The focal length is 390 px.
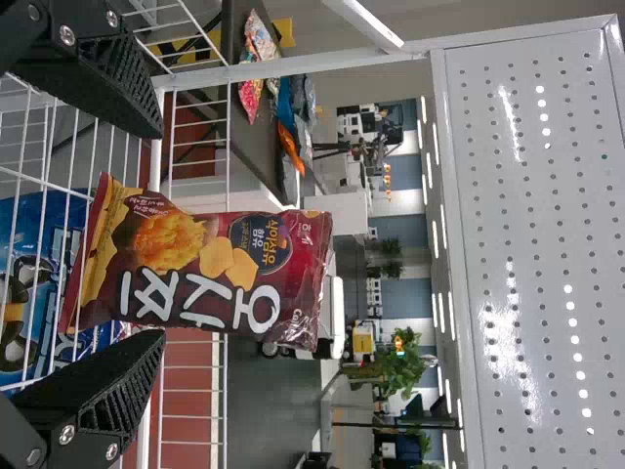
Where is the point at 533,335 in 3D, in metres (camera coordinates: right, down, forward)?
(0.204, 0.098, 0.360)

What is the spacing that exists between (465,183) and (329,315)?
9.830 ft

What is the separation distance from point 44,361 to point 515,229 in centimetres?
50.5

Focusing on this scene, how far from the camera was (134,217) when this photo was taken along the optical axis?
36.9 centimetres

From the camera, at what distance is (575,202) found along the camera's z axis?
14.76 inches

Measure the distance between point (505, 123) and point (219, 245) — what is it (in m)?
0.32

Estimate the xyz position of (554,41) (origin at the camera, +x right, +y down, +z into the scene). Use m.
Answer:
(0.252, -0.203, 0.405)

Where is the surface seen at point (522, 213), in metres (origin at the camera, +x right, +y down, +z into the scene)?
(0.207, -0.019, 0.384)

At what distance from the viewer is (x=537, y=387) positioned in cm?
35.1

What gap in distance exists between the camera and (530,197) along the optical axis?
1.261 ft

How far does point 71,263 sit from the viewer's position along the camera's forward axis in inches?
16.24

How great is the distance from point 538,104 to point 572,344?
0.794 feet

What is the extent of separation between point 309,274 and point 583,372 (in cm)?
27.4

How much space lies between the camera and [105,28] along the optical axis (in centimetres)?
10.6

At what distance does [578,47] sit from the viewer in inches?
15.73

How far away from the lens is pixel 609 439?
0.33 metres

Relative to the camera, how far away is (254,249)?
0.39 metres

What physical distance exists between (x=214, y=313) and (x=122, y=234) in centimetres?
11.4
